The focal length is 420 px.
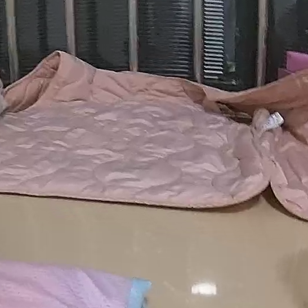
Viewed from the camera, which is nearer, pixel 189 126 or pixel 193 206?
pixel 193 206

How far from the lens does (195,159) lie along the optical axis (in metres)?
0.49

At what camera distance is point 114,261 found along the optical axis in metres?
0.29

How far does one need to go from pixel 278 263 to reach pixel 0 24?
86.7 centimetres

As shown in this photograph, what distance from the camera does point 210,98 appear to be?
763 mm

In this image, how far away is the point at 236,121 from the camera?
2.302 feet

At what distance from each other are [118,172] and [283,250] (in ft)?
0.64

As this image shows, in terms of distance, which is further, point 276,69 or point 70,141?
point 276,69

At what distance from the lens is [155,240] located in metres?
0.32

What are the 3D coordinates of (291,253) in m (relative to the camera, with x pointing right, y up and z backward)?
(0.107, -0.071, -0.306)

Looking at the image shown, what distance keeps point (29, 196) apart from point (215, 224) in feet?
0.59

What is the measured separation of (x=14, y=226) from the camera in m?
0.34

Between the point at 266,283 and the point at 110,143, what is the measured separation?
1.093 feet

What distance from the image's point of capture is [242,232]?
0.34 meters

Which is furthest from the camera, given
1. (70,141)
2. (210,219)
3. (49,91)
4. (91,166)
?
(49,91)

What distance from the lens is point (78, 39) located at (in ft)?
2.97

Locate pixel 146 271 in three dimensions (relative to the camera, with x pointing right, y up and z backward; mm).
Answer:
(-5, -79, -276)
